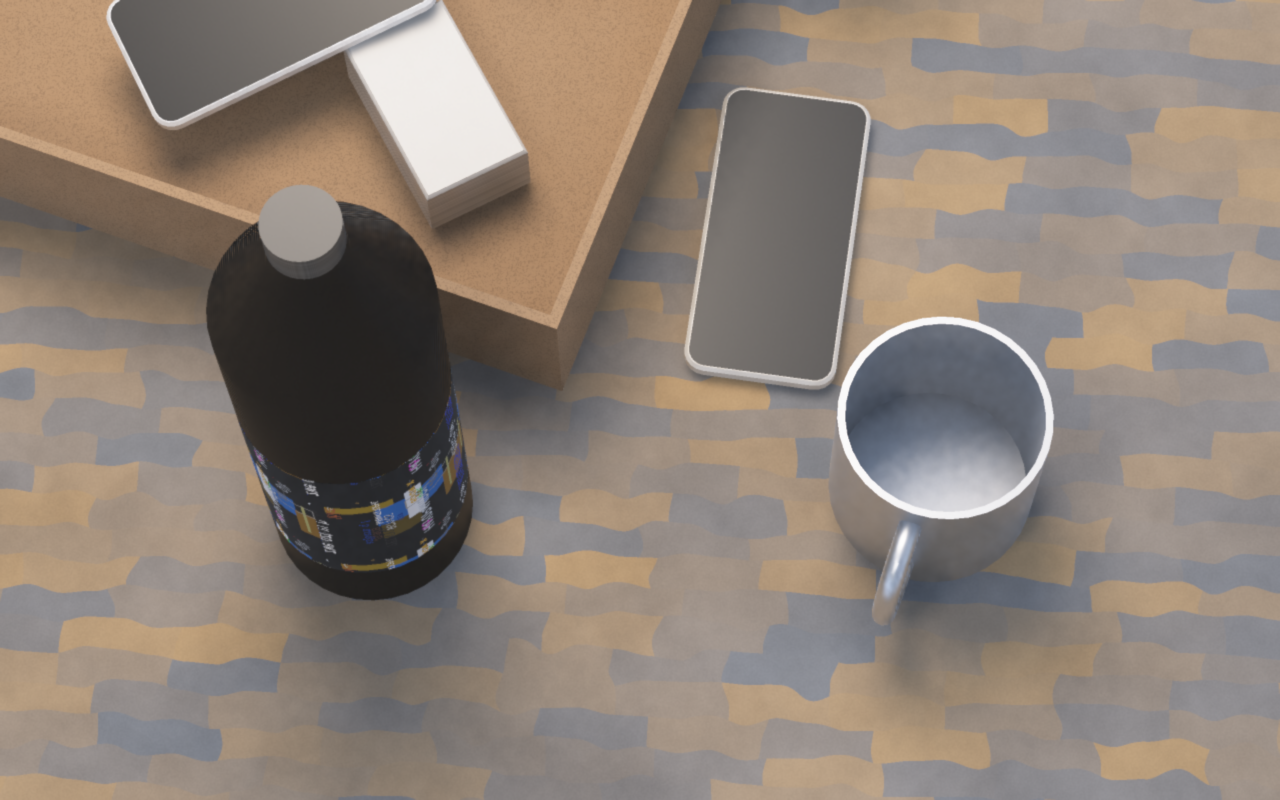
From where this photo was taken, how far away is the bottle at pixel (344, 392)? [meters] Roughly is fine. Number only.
1.2
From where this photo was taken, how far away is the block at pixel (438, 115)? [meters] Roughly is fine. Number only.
1.5
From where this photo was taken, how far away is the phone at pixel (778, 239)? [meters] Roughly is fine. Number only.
1.5
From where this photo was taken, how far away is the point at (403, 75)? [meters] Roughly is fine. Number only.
1.5
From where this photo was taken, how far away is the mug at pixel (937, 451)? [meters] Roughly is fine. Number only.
1.5
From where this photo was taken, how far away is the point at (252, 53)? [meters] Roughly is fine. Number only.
1.5
